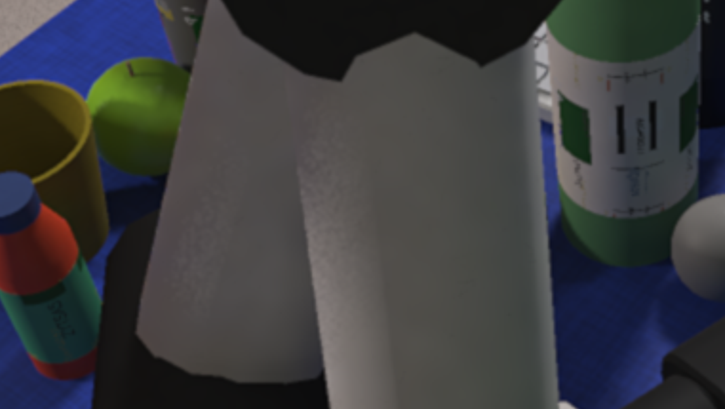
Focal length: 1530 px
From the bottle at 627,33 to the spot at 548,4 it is 266mm.
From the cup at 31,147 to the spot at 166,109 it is 82mm.
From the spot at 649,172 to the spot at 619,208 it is 30mm.
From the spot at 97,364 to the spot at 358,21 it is 257mm.
